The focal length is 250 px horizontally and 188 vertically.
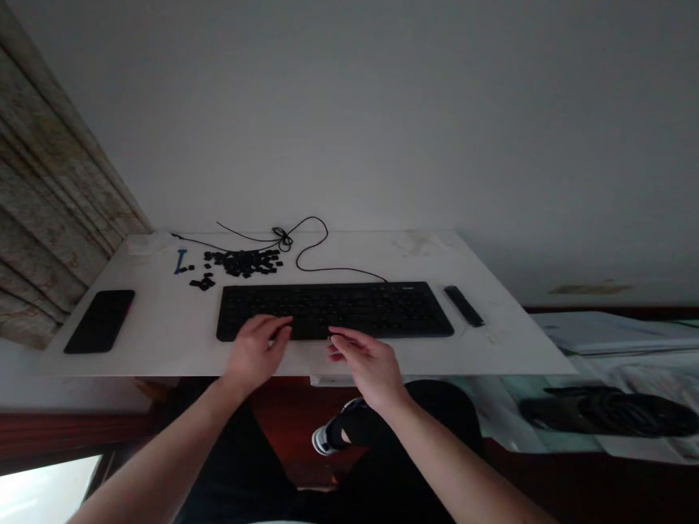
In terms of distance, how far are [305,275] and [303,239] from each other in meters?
0.13

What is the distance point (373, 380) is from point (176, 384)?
3.275 feet

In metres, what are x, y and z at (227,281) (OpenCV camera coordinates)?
(-0.261, 0.056, 0.491)

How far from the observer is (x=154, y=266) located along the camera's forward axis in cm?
47.5

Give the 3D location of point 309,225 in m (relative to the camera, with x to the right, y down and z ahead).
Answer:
(-0.103, -0.124, 0.633)

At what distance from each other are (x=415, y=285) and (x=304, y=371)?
0.31m

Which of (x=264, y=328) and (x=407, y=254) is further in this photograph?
(x=407, y=254)

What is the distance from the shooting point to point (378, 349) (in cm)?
36.2

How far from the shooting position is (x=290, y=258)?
1.880ft

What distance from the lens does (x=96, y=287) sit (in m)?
0.40

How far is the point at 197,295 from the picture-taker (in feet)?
1.44

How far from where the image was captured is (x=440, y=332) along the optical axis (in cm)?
50.7

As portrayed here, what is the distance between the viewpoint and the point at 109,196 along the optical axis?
1.341 ft

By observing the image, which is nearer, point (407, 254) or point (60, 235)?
point (60, 235)

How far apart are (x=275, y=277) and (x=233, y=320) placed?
0.16 metres

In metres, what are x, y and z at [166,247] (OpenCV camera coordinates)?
(-0.446, -0.050, 0.521)

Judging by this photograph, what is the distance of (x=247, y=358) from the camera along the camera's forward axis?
30.8cm

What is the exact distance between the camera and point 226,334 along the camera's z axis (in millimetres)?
394

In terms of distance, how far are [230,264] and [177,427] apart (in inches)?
15.17

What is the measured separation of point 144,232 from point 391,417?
0.68 metres

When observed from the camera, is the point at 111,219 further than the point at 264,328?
Yes
